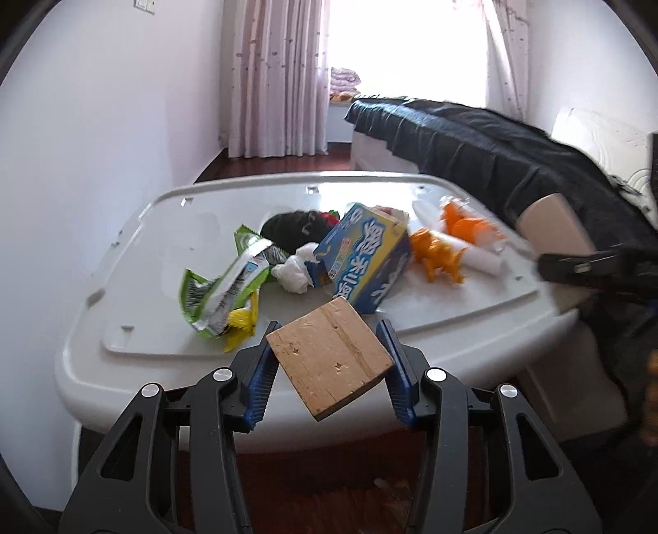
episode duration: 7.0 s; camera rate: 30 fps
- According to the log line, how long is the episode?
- 7.0 s
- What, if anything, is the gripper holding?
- The gripper is holding a wooden block between its two fingertips.
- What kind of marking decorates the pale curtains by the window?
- Small scattered dark spots
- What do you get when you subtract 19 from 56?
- 37
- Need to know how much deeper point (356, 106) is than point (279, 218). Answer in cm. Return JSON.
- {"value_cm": 94.2}
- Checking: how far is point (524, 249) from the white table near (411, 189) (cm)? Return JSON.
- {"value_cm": 24.8}
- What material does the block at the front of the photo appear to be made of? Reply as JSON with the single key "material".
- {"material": "wood"}
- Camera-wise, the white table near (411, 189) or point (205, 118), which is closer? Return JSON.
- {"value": "white table near (411, 189)"}
